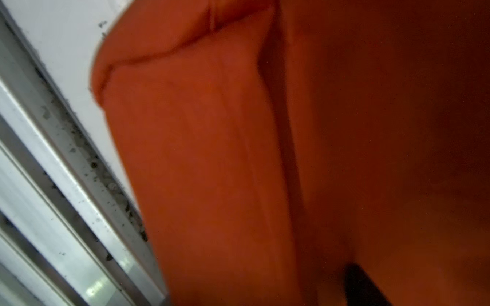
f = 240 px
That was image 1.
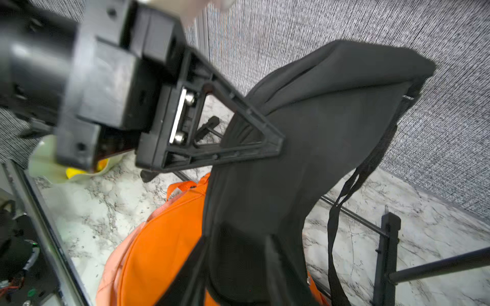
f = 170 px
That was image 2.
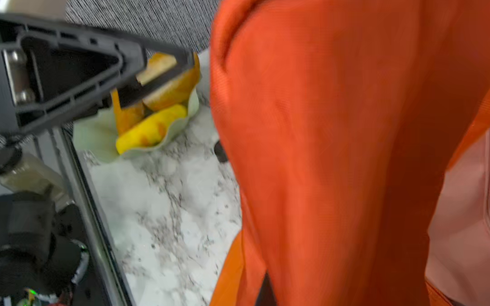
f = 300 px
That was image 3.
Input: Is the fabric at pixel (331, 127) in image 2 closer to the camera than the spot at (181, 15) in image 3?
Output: Yes.
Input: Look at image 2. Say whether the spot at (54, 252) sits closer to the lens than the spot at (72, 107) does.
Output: No.
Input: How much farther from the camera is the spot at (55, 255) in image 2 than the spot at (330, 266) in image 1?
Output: 26.2 cm.
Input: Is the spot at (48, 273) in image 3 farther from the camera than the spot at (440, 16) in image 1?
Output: Yes.
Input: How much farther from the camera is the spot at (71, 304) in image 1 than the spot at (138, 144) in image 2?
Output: 4.6 cm.
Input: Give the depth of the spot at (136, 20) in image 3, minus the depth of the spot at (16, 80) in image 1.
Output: 54.3 cm.
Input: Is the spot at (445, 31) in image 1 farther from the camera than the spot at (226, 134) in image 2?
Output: No.
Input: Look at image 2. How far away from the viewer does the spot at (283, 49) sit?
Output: 60.9 cm.
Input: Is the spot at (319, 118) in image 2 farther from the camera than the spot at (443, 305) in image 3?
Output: No.
